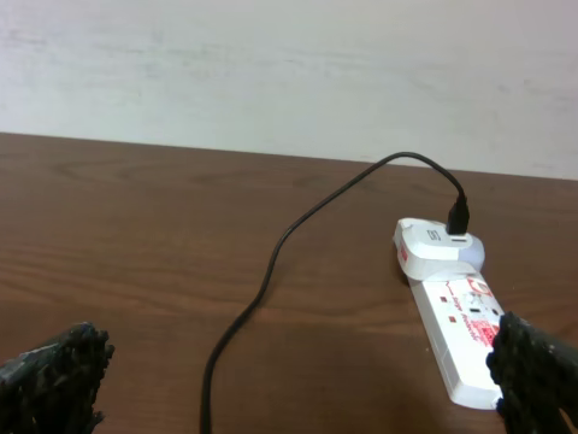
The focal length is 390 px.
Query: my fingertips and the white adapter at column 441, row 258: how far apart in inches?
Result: 10.3
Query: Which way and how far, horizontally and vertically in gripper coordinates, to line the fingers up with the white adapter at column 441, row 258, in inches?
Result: right 4.9 and down 3.8
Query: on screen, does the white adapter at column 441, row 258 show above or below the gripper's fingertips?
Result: above
